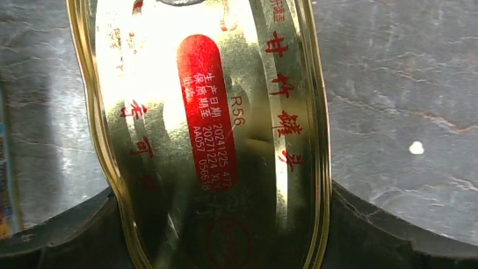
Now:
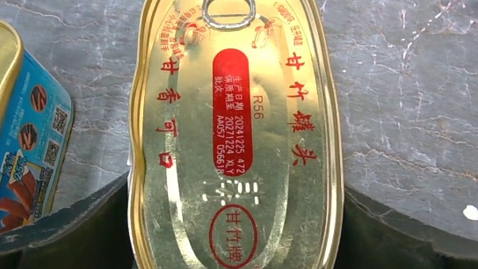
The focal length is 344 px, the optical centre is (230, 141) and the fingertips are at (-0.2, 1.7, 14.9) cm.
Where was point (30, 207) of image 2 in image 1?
out of view
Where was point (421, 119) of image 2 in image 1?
[388, 57]
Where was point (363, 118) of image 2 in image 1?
[330, 61]
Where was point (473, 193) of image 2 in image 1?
[421, 130]
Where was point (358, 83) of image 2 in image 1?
[328, 19]
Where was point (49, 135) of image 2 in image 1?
out of view
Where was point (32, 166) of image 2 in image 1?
out of view
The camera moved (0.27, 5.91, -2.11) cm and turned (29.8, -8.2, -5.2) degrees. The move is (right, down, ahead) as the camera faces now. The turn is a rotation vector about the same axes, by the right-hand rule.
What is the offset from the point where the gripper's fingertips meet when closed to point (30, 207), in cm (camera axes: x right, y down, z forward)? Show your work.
In image 1: out of view, so can't triangulate
Depth by eye: about 13.4 cm
Right of the camera = (x - centre x) * depth / focal length = (30 - 230) * 13.4 / 344 = -7.8 cm
Down from the camera = (y - centre y) * depth / focal length = (207 - 141) * 13.4 / 344 = 2.6 cm
From the fingertips = (right, down, depth) - fingertips = (-7.8, 2.6, 13.4) - (-0.2, 1.7, 14.9) = (-7.6, 0.9, -1.5) cm
Would the fingertips close on that exact spot? no
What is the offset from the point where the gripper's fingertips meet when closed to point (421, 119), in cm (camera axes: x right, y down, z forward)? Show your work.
In image 1: (388, 57)
Lens distortion: small
With the camera's turn undone = (388, 57) rotated by (-29.8, 8.2, 5.2) degrees = (457, 260)
Parallax in y = 260 - 119 = 141 px
Pixels from centre = 260 - 141 = 119 px
Depth = (focal length * move down - pixels from centre * move ahead) / parallax = (344 * 5.91 - 119 * (-2.11)) / 141 = (2033.04 - (-251.09)) / 141 = 2284.13 / 141 = 16.2 cm
Right of the camera = (x - centre x) * depth / focal length = (421 - 230) * 16.2 / 344 = 9.0 cm
Down from the camera = (y - centre y) * depth / focal length = (119 - 141) * 16.2 / 344 = -1.0 cm
From the fingertips = (right, down, depth) - fingertips = (9.0, -1.0, 16.2) - (-0.2, 1.7, 14.9) = (9.2, -2.7, 1.3) cm
Would the fingertips close on that exact spot? no
